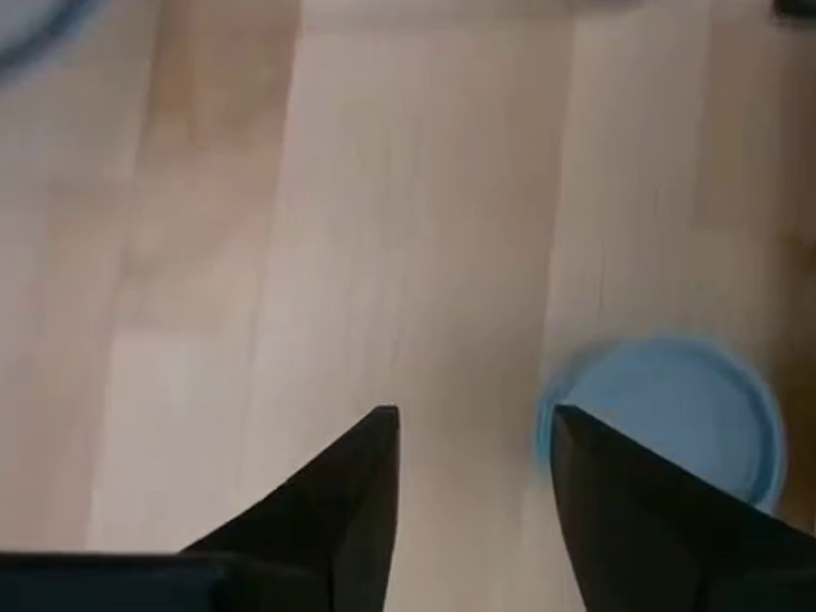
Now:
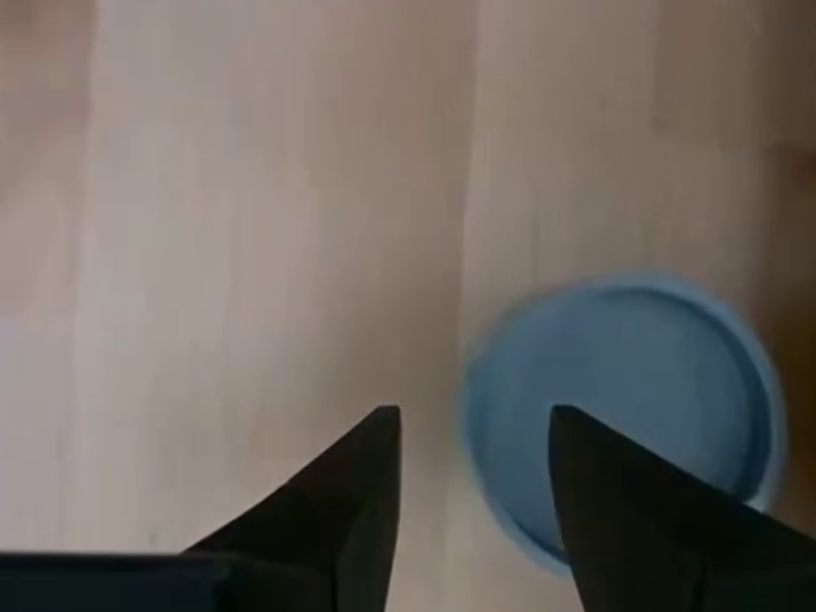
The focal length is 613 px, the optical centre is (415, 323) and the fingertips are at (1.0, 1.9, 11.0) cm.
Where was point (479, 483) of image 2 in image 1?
[551, 488]
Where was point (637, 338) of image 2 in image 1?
[674, 383]
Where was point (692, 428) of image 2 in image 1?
[717, 453]
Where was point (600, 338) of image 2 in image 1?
[646, 381]
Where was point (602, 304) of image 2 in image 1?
[649, 355]
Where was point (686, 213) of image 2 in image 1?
[715, 289]
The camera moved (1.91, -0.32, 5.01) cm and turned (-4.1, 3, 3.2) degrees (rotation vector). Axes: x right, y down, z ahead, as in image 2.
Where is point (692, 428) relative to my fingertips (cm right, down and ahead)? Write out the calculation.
Same point in image 1: (717, 453)
Lens distortion: small
Without the rotation = (717, 453) rotated by (4.1, -3, -3.2) degrees = (680, 390)
Disparity in y = 390 - 428 = -38 px
Pixels from centre = 390 - 323 = 67 px
Depth = (focal length · move down - pixels from centre · move ahead) / disparity = (613 · (-0.32) - 67 · 5.01) / (-38) = (-196.16 - 335.67) / (-38) = -531.83 / (-38) = 14.0 cm
Right of the camera = (x - centre x) · depth / focal length = (692 - 415) · 14.0 / 613 = 6.3 cm
Down from the camera = (y - centre y) · depth / focal length = (428 - 323) · 14.0 / 613 = 2.4 cm
From the fingertips = (right, down, depth) - fingertips = (6.3, 2.4, 14.0) - (1.0, 1.9, 11.0) = (5.3, 0.5, 3.0) cm
If I closed now, would that point be between the fingertips? no
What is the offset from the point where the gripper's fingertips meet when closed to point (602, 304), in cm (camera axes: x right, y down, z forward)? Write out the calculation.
Same point in image 1: (649, 355)
Lens distortion: small, but the point shifts too little to triangulate reliably
Depth ≈ 14.0 cm
Right of the camera = (x - centre x) · depth / focal length = (602 - 415) · 14.0 / 613 = 4.3 cm
Down from the camera = (y - centre y) · depth / focal length = (304 - 323) · 14.0 / 613 = -0.4 cm
From the fingertips = (right, down, depth) - fingertips = (4.3, -0.4, 14.0) - (1.0, 1.9, 11.0) = (3.3, -2.3, 3.0) cm
If I closed now, would that point be between the fingertips? no
